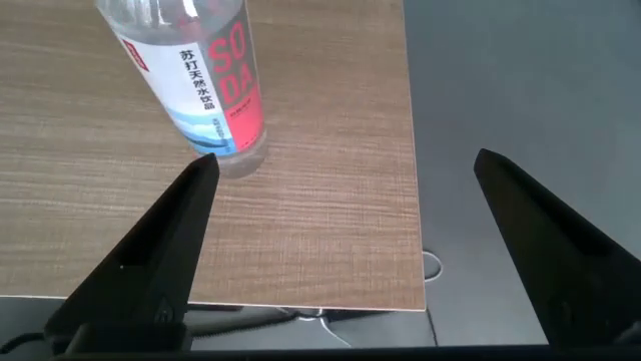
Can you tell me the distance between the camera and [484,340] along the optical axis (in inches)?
35.12

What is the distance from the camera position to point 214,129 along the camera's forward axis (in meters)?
0.197

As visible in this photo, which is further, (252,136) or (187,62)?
(252,136)

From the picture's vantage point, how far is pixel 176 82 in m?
0.158

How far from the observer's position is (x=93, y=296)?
0.226ft

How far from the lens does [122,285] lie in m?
0.073

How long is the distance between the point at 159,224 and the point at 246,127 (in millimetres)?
129

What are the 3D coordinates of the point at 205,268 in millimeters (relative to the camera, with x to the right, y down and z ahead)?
(-83, 66, 236)

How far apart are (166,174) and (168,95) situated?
0.348 ft

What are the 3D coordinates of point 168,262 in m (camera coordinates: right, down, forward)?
(-0.040, 0.022, 0.084)

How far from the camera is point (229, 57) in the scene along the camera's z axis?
0.524 ft

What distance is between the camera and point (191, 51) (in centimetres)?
14.4

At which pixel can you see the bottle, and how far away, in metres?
(195,74), 0.156 metres

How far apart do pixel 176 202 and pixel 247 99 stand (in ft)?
0.356

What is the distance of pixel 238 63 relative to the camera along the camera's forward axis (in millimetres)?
169
